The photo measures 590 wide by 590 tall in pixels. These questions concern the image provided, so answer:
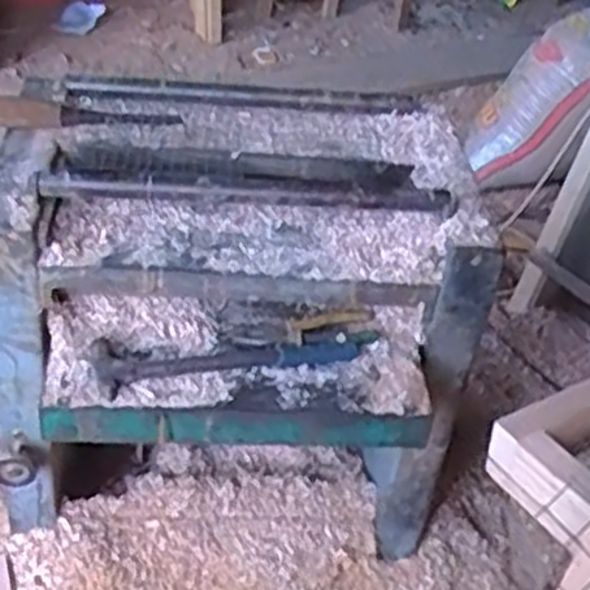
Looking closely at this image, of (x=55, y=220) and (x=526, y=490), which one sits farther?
(x=55, y=220)

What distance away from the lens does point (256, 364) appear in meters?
1.198

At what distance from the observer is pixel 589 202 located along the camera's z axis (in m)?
2.081

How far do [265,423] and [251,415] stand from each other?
0.069ft

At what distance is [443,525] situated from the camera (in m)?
1.626

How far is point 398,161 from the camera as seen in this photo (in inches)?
53.68

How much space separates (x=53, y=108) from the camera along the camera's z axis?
51.85 inches

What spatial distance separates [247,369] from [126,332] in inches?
7.33

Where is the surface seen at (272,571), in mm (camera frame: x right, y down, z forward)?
(-37, 452, 1497)

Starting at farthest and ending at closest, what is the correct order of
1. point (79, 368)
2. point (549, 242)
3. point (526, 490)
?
point (549, 242) > point (79, 368) > point (526, 490)

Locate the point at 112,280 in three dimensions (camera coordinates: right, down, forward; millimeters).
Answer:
(-236, -19, 1171)

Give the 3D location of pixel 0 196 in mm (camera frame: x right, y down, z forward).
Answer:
(-386, -129, 1183)

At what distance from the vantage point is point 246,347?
47.80 inches

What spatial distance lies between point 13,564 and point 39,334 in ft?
1.539

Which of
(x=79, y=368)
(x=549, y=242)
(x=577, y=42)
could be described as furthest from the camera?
(x=577, y=42)

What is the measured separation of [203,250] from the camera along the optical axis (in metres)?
1.205

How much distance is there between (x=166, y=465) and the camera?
158.1cm

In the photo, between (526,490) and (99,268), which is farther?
(99,268)

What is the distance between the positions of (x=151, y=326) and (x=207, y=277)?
117 mm

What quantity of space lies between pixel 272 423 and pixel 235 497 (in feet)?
1.383

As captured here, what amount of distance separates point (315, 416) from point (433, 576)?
55.4 cm

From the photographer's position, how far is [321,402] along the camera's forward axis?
1.168 m

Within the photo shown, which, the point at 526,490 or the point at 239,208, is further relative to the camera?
the point at 239,208
